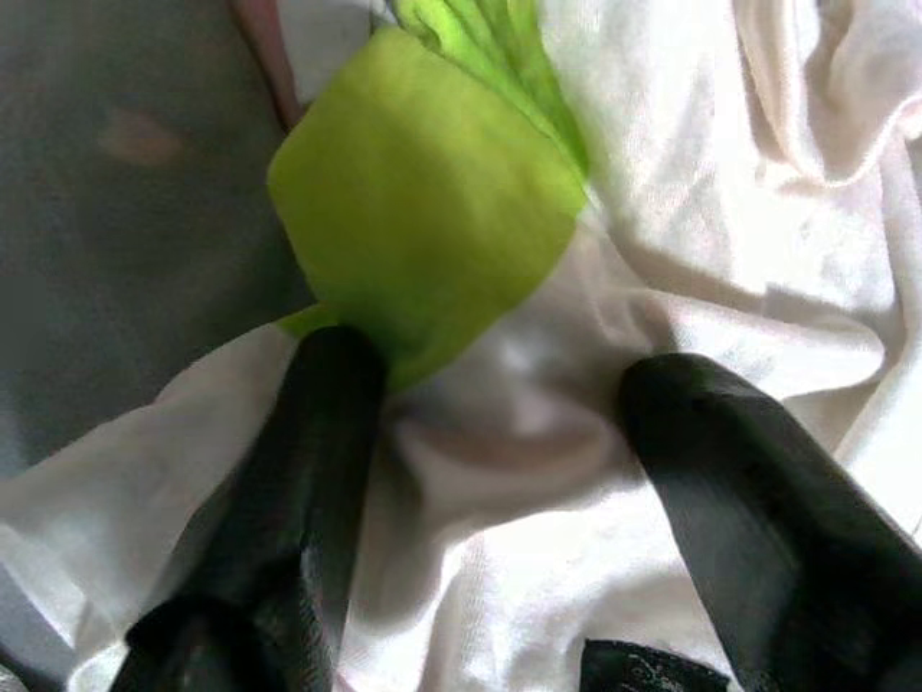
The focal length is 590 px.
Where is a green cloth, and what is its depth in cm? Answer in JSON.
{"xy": [418, 202], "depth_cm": 9.2}
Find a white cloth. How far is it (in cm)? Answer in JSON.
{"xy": [576, 492], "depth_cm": 9.2}
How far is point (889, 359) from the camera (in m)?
0.106
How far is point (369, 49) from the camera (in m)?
0.092
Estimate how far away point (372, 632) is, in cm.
8.7
